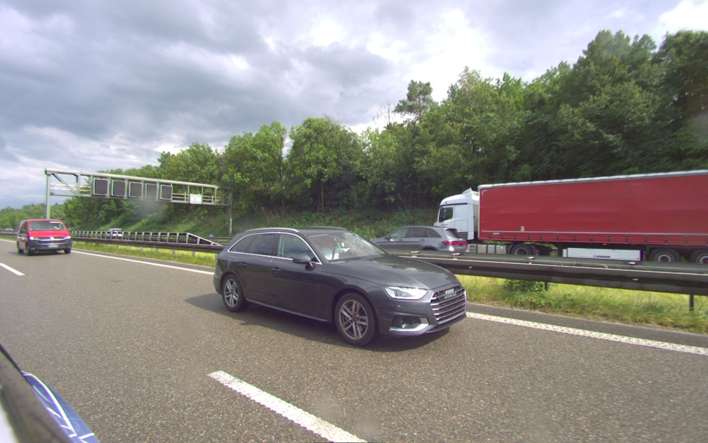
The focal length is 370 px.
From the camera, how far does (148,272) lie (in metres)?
11.9

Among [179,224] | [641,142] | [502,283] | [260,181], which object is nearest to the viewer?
[502,283]

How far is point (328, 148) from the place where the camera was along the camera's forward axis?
176ft

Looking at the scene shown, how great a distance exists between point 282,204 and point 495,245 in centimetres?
4712

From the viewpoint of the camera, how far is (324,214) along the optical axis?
2081 inches

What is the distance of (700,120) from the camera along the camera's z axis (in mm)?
27244

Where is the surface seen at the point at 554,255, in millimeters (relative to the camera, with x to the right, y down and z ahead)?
(4995, 828, 8931)

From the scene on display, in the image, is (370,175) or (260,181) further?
(260,181)

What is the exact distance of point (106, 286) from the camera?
9239 mm

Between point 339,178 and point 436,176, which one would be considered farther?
point 339,178

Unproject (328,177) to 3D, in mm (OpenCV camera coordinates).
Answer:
(-2892, -6145, 53731)

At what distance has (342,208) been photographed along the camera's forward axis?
56908mm

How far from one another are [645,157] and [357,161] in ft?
106

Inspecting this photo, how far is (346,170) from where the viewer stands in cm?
4995

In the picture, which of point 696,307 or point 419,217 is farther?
point 419,217

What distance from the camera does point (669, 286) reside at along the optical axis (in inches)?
212

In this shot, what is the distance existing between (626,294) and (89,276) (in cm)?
1393

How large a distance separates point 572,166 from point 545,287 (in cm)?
3042

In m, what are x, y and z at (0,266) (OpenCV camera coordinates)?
(-13.85, 1.80, 14.64)

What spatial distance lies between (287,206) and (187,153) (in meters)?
30.0

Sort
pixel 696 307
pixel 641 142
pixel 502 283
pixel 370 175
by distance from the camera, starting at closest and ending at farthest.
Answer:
pixel 696 307
pixel 502 283
pixel 641 142
pixel 370 175

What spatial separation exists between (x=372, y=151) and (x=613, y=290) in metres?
39.0

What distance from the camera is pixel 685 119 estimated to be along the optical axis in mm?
29828
